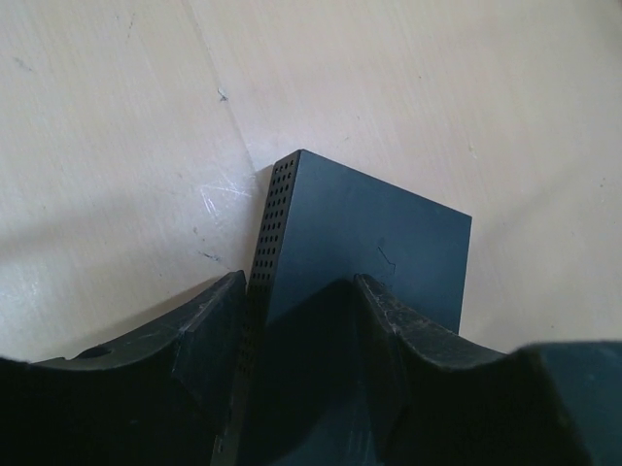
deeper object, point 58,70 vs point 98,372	Point 58,70.
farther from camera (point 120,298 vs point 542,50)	Point 542,50.
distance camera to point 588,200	29.1cm.
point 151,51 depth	14.2cm.
